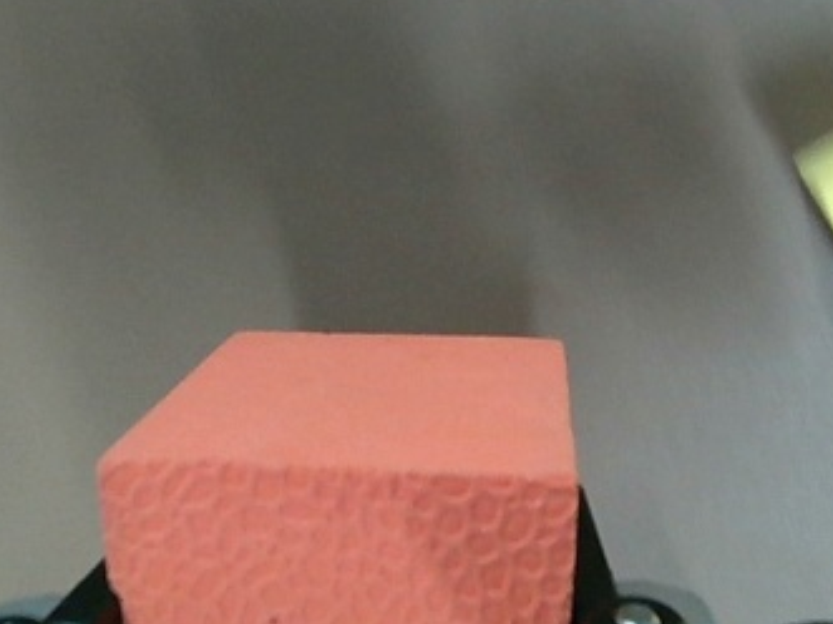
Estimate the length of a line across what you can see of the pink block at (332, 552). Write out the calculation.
Actual size ~ 5.7 cm
Endpoints: (106, 552), (572, 552)
Apparent size = 572 - 106 = 466 px
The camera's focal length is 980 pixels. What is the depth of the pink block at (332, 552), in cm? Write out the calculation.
Distance = focal length * actual size / apparent size = 980 * 5.7 / 466 = 12.0 cm
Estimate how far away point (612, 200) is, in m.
0.239
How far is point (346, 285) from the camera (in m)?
0.261
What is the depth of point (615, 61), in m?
0.237
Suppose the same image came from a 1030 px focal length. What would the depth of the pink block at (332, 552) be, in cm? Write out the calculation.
Distance = focal length * actual size / apparent size = 1030 * 5.7 / 466 = 12.6 cm
